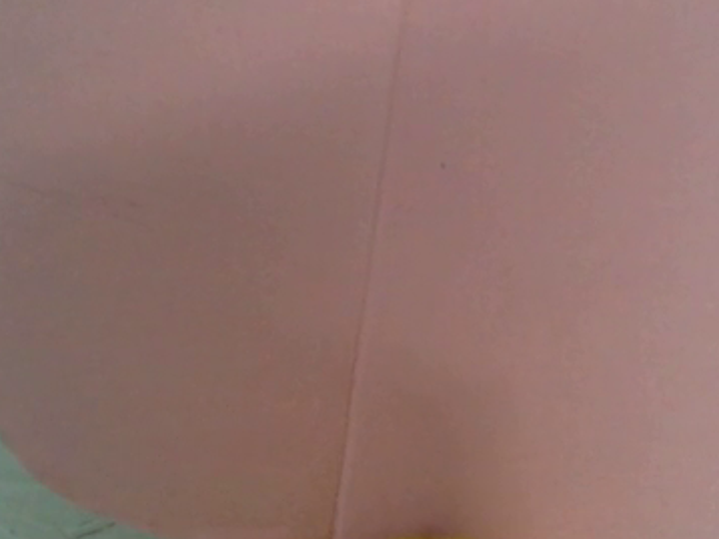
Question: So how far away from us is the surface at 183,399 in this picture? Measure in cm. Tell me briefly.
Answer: 8.9 cm or so.

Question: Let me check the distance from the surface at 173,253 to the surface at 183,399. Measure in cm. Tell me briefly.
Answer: Straight line: 1.6 cm.

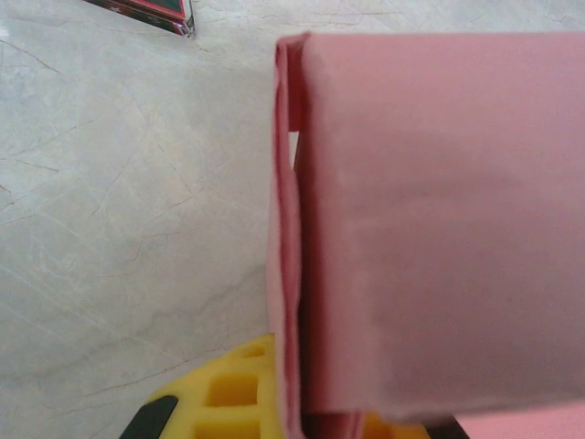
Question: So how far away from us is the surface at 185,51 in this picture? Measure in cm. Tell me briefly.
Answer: 16.0 cm or so.

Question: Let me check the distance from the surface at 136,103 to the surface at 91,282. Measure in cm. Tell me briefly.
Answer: Straight line: 7.4 cm.

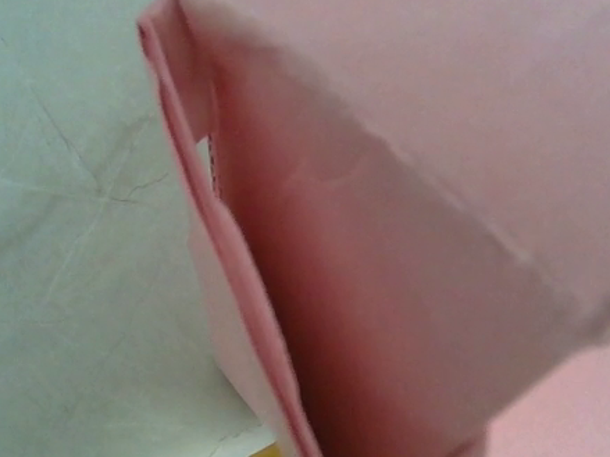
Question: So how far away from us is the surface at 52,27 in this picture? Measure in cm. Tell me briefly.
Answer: 13.2 cm or so.

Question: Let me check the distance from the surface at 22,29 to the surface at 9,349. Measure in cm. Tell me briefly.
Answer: Straight line: 7.2 cm.

